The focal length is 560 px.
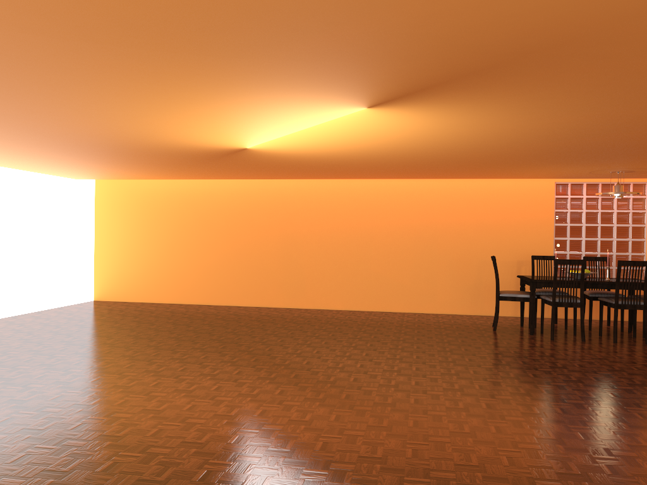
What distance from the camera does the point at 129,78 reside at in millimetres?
2634

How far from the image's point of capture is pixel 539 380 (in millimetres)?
3927

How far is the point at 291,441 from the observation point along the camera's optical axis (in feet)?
8.81

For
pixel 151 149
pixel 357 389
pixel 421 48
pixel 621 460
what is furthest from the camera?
pixel 151 149

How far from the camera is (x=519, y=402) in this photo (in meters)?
3.39

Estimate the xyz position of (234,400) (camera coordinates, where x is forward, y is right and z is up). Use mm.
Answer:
(3348, -530, -942)

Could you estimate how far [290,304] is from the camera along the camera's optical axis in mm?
7643

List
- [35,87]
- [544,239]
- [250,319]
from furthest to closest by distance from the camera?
[544,239] > [250,319] > [35,87]

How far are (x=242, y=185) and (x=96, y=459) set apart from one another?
220 inches

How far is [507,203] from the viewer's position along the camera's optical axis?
281 inches

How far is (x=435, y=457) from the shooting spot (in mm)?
2518

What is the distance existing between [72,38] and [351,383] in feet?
8.68

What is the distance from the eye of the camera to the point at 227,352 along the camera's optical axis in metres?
4.69

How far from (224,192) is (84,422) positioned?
5.15 m

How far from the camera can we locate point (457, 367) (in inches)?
168

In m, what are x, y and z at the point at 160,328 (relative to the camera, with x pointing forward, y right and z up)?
(5.82, -1.70, -0.90)

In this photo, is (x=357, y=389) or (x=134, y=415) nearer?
(x=134, y=415)

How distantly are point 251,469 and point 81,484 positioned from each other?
2.18 feet

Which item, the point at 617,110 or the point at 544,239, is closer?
the point at 617,110

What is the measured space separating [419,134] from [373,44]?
188cm

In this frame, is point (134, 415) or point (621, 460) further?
point (134, 415)

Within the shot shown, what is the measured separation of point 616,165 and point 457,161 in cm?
156

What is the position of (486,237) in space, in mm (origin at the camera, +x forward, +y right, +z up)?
(7195, 2089, 69)
